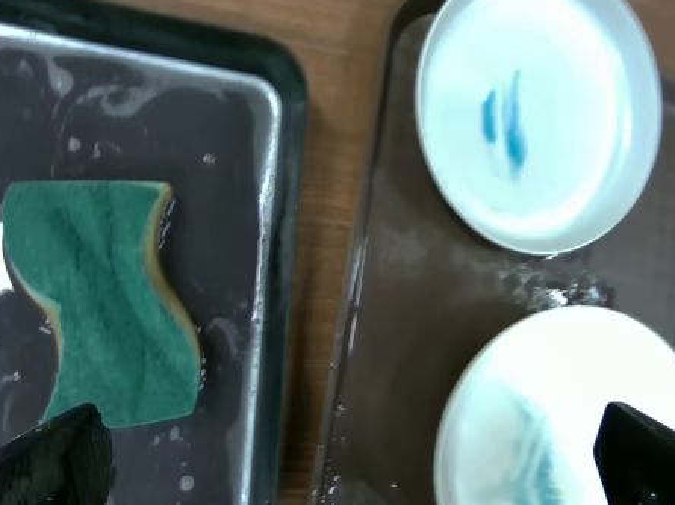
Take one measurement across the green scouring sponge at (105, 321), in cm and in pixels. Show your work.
Actual size ≈ 11.5 cm
Edges: (80, 182), (124, 425)
Size in the image = √((124 - 80)² + (425 - 182)²) = 247 px
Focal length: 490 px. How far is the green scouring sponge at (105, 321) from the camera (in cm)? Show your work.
Distance = focal length × actual size / size in the image = 490 × 11.5 / 247 = 22.8 cm
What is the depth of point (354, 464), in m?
0.287
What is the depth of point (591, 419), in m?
0.329
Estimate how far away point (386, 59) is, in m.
0.303
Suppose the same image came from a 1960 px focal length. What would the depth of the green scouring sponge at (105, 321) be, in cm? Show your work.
Distance = focal length × actual size / size in the image = 1960 × 11.5 / 247 = 91.3 cm
